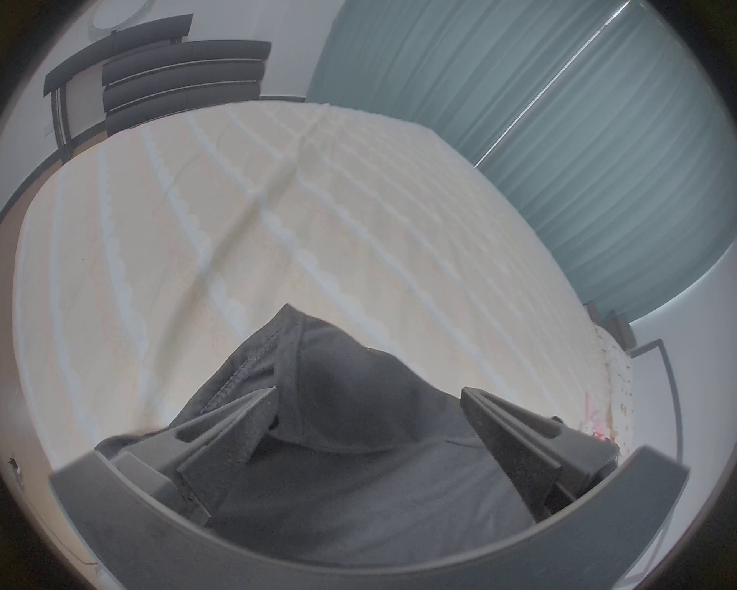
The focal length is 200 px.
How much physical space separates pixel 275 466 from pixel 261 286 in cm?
12.4

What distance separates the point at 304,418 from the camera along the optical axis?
0.109 metres

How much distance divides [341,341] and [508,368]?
24.0 centimetres

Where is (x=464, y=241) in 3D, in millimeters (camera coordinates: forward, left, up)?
(324, -171, 94)

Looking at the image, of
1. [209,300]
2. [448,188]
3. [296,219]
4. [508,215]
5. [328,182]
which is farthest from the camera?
[508,215]

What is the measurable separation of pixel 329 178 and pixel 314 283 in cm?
17.0

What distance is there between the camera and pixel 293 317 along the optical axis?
13.1cm

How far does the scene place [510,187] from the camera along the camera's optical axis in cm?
101.5

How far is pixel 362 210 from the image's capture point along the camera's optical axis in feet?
0.783

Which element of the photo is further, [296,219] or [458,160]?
[458,160]

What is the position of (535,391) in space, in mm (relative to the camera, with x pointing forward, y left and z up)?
(237, -265, -152)

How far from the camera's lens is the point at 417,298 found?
0.209m

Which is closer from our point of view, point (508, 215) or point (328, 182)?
point (328, 182)

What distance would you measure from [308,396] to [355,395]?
0.033 meters

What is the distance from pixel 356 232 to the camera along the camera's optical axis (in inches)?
8.48

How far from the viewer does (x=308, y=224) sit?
192 millimetres

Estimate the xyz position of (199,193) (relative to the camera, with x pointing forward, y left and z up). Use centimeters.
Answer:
(15.3, 17.3, 10.4)

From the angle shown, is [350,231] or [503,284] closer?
[350,231]

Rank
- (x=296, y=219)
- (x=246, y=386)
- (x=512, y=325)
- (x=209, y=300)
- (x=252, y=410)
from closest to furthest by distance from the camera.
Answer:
(x=252, y=410)
(x=246, y=386)
(x=209, y=300)
(x=296, y=219)
(x=512, y=325)

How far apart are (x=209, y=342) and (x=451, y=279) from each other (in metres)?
0.265

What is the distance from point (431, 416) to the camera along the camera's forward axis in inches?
5.61

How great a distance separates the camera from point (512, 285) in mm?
343

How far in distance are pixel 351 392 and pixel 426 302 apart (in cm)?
12.7
